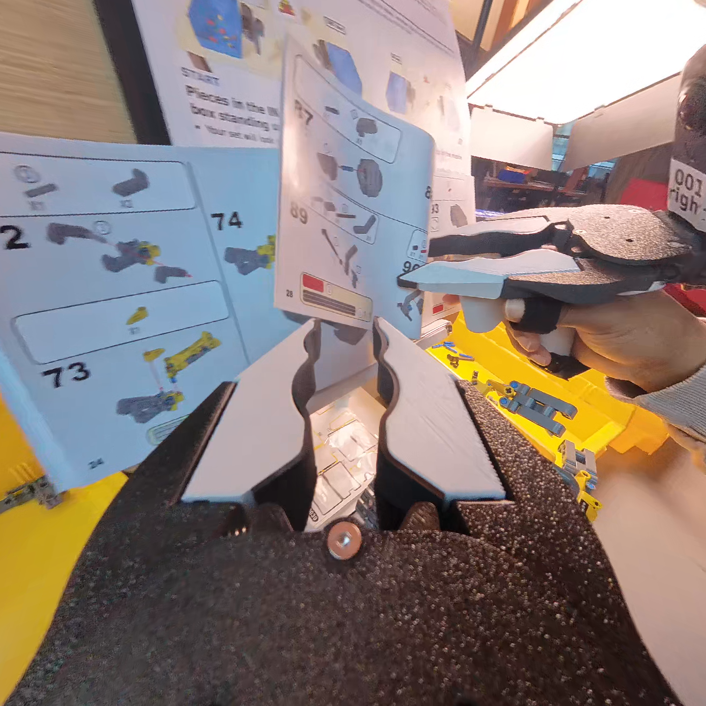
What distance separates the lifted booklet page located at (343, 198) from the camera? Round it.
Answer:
0.16 metres
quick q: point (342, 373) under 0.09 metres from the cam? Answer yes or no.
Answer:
no
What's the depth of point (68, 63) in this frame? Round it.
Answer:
0.11 metres
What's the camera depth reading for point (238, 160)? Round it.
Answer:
0.14 metres
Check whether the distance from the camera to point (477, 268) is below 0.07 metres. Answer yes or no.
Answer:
no
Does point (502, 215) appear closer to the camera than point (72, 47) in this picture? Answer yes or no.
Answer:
no
